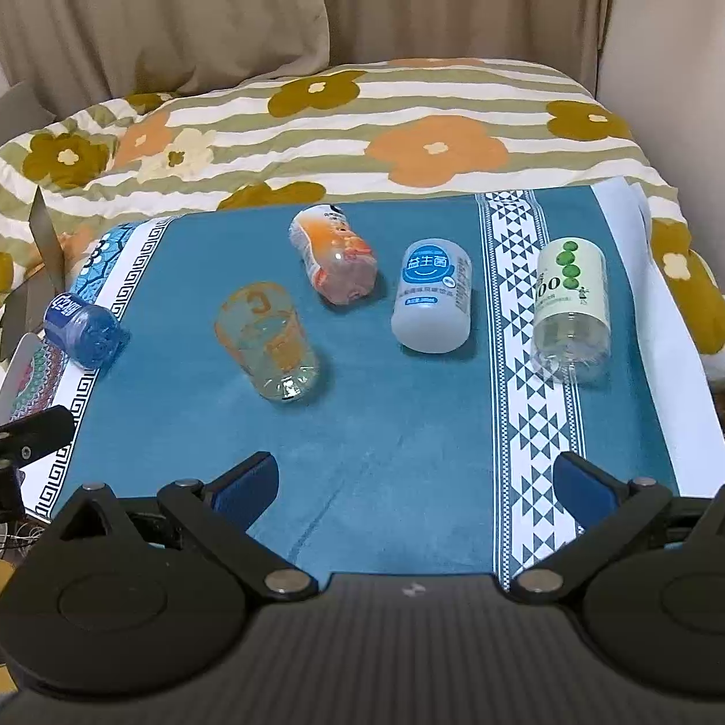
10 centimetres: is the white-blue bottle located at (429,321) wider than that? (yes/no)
No
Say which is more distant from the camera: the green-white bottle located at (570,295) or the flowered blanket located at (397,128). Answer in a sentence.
Of the green-white bottle located at (570,295) and the flowered blanket located at (397,128), the more distant from the viewpoint is the flowered blanket.
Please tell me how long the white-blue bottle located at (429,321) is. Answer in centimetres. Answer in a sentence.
From one end to the other, the white-blue bottle located at (429,321) is roughly 9 centimetres.
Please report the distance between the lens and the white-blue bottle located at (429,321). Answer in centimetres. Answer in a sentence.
Looking through the camera, the white-blue bottle located at (429,321) is about 31 centimetres away.
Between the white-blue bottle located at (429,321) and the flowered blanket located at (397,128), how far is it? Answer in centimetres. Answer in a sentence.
The distance from the flowered blanket located at (397,128) to the white-blue bottle located at (429,321) is 75 centimetres.
